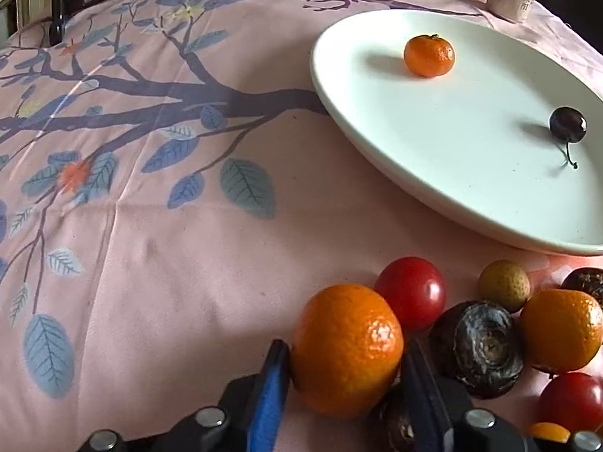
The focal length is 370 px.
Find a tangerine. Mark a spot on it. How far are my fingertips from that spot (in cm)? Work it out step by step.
Where the fingertips would meet: pixel (342, 351), depth ≈ 13.1 cm
Tangerine: pixel (348, 338), depth ≈ 10.3 cm
Forward = object depth − fingertip depth = 10.3 − 13.1 = -2.8 cm
Right of the fingertips ≈ 0.2 cm
Down from the fingertips ≈ -1.1 cm
Total distance = √(forward² + right² + down²) = √((-2.8)² + 0.2² + (-1.1)²) = 3.0 cm
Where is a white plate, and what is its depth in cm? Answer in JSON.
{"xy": [464, 139], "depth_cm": 21.6}
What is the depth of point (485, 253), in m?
0.18
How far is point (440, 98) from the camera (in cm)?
23.7
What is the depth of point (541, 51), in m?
0.34
